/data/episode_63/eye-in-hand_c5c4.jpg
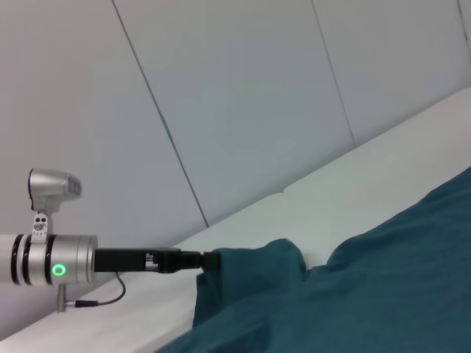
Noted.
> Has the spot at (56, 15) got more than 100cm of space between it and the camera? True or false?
false
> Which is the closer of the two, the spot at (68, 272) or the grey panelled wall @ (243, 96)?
the spot at (68, 272)
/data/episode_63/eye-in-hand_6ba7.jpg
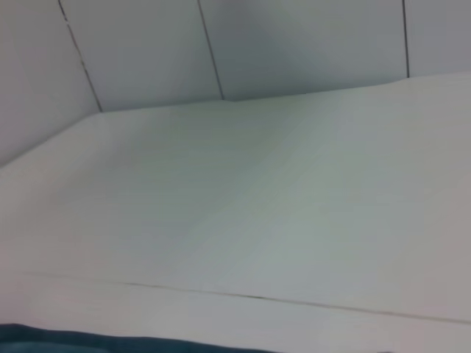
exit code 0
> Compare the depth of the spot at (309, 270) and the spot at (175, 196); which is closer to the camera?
the spot at (309, 270)
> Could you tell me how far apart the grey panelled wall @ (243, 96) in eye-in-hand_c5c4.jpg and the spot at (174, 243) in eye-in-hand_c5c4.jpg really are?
31.5cm
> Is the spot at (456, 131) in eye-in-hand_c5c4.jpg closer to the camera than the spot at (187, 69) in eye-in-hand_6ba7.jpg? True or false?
true
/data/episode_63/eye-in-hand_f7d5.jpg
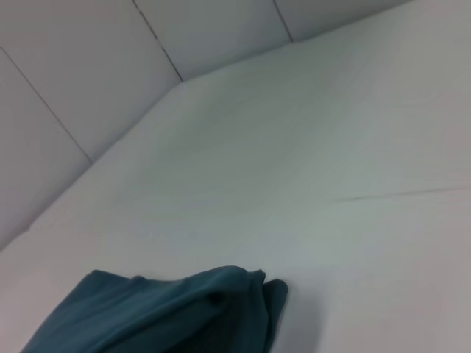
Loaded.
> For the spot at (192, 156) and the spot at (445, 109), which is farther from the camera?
the spot at (192, 156)
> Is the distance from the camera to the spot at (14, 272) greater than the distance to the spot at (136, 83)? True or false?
false
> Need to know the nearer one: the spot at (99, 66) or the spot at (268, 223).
the spot at (268, 223)
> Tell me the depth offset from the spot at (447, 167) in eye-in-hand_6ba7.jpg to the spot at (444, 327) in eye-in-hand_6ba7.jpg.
-19.2cm
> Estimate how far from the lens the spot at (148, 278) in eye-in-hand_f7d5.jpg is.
52.6cm
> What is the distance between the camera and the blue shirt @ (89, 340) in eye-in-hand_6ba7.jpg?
40.6cm
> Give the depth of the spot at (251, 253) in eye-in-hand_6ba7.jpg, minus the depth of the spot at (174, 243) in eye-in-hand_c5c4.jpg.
-38.0cm
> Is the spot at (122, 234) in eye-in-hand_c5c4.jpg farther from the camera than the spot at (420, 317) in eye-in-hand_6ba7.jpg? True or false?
true
